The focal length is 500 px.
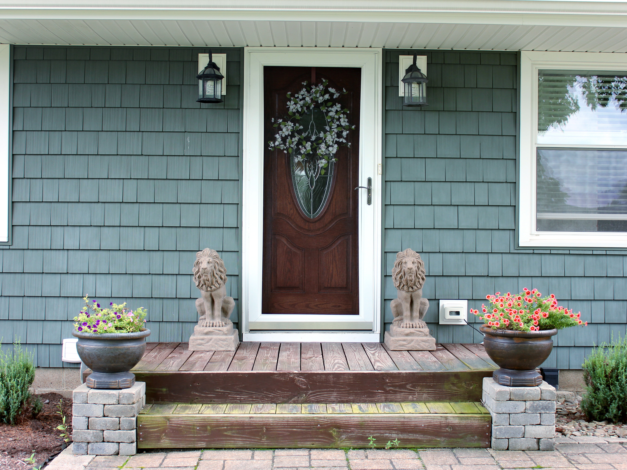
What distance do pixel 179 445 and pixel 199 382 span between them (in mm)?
322

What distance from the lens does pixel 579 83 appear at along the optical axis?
359 centimetres

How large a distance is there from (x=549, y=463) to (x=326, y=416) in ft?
3.61

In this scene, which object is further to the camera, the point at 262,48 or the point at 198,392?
the point at 262,48

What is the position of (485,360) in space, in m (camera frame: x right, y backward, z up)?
(1.03, -2.98, -0.75)

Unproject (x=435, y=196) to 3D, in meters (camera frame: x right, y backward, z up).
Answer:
(0.86, -3.51, 0.27)

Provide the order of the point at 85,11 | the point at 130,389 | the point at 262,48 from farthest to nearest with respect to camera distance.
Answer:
the point at 262,48 → the point at 85,11 → the point at 130,389

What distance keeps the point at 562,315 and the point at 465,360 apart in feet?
2.10

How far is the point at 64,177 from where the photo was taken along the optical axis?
11.4ft

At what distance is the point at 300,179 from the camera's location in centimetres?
359

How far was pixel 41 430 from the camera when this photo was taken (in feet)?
9.44

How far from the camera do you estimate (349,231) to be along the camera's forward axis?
3.59 metres

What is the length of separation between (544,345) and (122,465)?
84.4 inches

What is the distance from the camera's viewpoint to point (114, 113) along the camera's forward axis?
3.48m

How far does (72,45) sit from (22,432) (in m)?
2.53

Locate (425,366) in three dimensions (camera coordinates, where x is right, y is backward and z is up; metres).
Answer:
(0.63, -2.81, -0.74)

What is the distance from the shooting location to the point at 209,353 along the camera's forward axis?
3081 mm

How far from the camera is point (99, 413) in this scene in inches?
98.0

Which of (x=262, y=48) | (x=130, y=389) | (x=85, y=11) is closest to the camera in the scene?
(x=130, y=389)

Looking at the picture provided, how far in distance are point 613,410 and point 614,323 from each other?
78 cm

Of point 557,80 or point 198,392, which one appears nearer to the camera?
point 198,392

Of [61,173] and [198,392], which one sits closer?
[198,392]

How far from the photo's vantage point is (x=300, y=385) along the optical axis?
2.69 m
